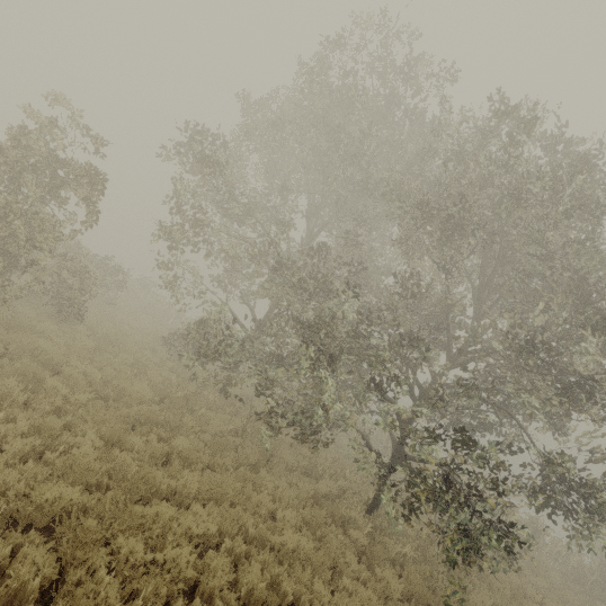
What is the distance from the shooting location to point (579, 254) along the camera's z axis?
26.1 ft

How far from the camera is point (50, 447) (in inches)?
257

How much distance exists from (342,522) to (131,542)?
6.39 meters

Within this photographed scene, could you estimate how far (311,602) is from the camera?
6098mm

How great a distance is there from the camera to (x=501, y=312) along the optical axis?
32.8 ft

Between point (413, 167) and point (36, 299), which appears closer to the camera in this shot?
point (413, 167)

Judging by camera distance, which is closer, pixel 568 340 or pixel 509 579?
pixel 568 340

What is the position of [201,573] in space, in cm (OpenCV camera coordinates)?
(-164, 438, 571)

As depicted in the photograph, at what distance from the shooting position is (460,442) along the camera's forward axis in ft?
23.3

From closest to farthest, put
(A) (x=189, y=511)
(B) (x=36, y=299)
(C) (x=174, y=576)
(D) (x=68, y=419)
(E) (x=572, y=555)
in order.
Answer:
(C) (x=174, y=576) → (A) (x=189, y=511) → (D) (x=68, y=419) → (B) (x=36, y=299) → (E) (x=572, y=555)

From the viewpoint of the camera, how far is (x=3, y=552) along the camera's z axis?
409 cm

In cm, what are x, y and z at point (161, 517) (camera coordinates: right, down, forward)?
(-231, 353, 585)

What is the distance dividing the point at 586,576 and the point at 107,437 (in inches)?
881

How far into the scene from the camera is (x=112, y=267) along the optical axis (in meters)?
21.2

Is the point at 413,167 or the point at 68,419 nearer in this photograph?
the point at 68,419

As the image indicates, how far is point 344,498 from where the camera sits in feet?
35.5

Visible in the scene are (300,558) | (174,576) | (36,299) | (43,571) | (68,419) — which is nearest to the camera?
(43,571)

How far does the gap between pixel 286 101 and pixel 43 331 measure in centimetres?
1306

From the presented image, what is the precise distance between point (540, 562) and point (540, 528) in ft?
9.01

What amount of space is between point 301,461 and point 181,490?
5577mm

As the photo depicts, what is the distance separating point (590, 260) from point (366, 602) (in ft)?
27.6

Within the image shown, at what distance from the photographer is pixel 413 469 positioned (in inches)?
389

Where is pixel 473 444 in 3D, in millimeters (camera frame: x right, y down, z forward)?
(3622, 3003, 7442)
